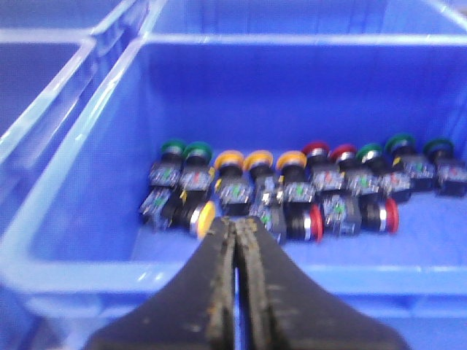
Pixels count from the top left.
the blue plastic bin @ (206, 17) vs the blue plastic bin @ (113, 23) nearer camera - the blue plastic bin @ (113, 23)
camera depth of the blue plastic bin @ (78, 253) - 25 centimetres
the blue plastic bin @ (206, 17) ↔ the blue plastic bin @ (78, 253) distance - 53 centimetres
